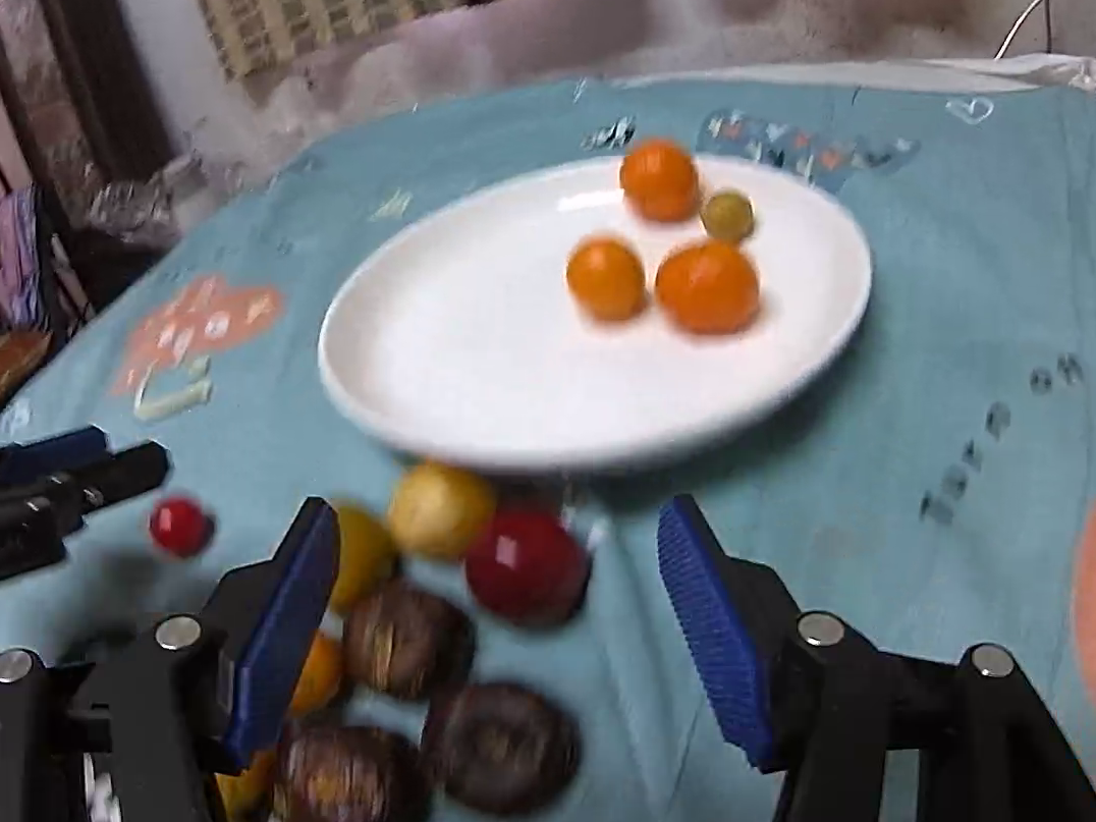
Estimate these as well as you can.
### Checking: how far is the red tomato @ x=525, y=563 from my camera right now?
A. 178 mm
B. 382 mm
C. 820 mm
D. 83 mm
A

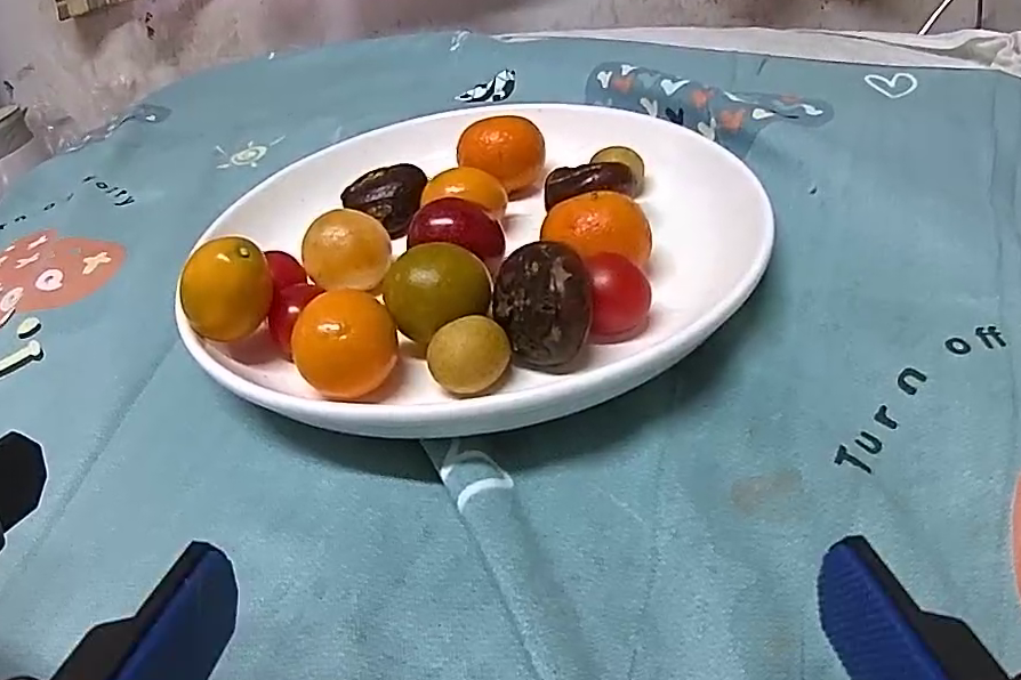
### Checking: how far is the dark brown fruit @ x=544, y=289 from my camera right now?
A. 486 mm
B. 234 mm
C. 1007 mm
B

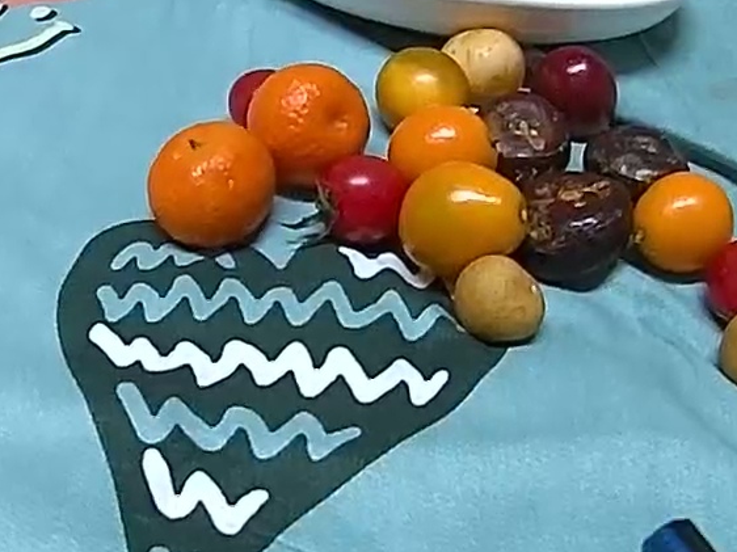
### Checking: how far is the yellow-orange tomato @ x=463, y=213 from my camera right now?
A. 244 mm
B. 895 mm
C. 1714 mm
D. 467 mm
A

